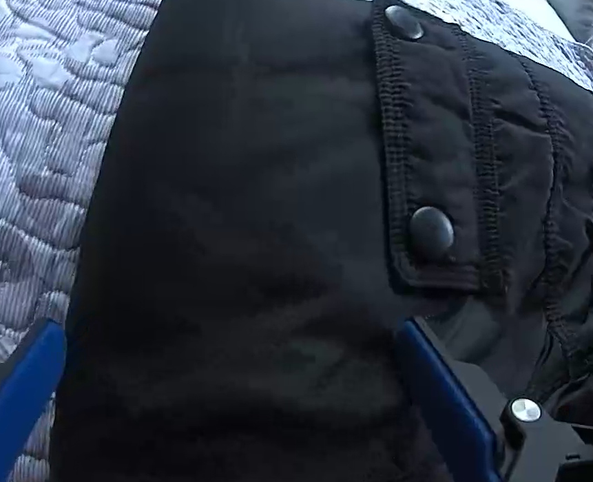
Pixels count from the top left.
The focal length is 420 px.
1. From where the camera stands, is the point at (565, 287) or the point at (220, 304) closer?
the point at (220, 304)
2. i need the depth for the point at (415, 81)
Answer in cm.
15.0cm
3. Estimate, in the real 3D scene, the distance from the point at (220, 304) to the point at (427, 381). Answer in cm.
5.8cm
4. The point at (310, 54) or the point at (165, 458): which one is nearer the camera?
the point at (165, 458)
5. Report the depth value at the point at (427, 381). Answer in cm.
9.8cm
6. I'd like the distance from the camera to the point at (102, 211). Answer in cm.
11.7cm
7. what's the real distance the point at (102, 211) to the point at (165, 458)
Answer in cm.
7.5cm
